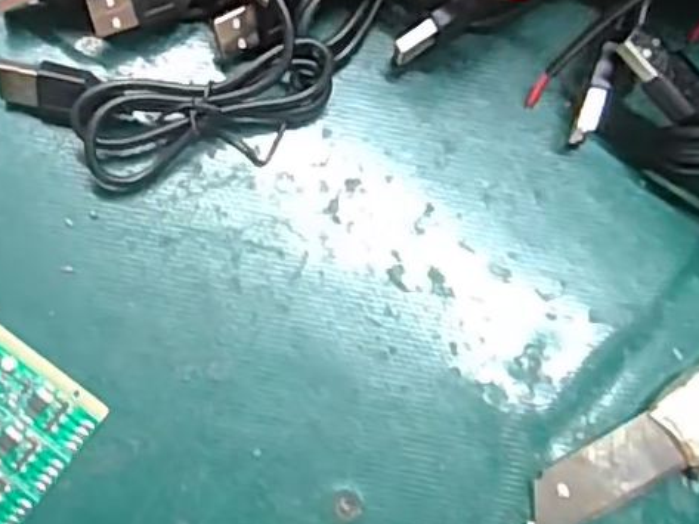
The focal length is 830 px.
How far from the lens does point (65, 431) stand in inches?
8.50

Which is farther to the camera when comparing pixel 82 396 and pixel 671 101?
pixel 671 101

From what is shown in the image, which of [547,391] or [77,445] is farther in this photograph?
[547,391]

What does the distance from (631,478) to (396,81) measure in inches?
5.21

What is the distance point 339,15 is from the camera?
0.27 metres

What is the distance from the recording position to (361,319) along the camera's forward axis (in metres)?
0.24

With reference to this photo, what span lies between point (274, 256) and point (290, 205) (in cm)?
1.6

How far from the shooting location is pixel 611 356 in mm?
247

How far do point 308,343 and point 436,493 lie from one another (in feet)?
0.18

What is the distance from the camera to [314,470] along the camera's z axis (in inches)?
8.90

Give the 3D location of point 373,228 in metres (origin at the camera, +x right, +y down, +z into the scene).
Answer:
(0.006, -0.009, 0.246)

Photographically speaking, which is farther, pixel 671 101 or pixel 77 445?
pixel 671 101

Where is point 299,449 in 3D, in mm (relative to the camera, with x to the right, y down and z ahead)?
(-14, 52, 227)

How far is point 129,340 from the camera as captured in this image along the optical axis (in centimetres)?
22.7

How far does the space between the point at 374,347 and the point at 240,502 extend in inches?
2.27

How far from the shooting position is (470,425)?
235 mm

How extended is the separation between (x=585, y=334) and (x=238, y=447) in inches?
4.11

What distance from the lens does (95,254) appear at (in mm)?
231

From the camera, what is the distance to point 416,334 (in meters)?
0.24

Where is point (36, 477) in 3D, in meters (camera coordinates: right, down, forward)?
(-0.085, 0.059, 0.211)

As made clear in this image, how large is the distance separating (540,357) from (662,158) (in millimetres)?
71
